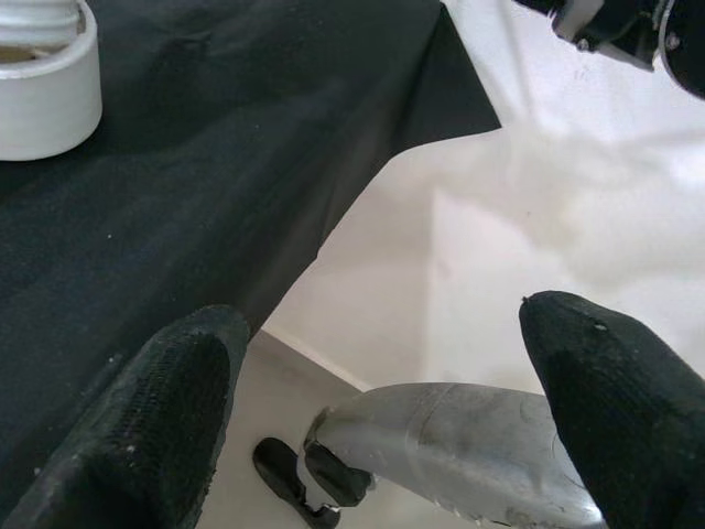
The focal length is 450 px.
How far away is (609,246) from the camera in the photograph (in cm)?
44.9

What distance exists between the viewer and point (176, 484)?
6.6cm

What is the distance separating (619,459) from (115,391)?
79mm

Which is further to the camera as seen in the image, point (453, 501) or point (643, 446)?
point (453, 501)

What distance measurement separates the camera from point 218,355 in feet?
0.273

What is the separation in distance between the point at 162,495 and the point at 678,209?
0.466 meters

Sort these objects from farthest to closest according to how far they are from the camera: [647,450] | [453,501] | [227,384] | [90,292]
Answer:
[453,501] > [90,292] > [227,384] > [647,450]

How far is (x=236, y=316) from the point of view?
0.099 metres

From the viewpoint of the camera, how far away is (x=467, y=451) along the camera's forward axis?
1.053 ft

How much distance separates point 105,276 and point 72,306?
0.015m

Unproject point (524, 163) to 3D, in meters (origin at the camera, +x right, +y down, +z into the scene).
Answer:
(0.164, -0.098, 0.436)

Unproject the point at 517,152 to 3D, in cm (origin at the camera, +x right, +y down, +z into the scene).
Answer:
(15.5, -10.8, 43.3)

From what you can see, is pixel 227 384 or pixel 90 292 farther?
pixel 90 292

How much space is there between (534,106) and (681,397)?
0.387 meters

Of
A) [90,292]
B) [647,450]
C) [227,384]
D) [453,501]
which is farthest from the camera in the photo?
[453,501]

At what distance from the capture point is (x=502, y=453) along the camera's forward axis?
29.8cm

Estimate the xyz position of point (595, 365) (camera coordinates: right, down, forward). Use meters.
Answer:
(0.039, 0.017, 0.073)

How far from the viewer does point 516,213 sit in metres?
0.478

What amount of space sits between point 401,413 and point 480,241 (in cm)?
22.8

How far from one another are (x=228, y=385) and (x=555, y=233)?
1.480ft

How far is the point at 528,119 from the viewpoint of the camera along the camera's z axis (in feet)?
1.333

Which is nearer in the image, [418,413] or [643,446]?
[643,446]

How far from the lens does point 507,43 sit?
374 mm
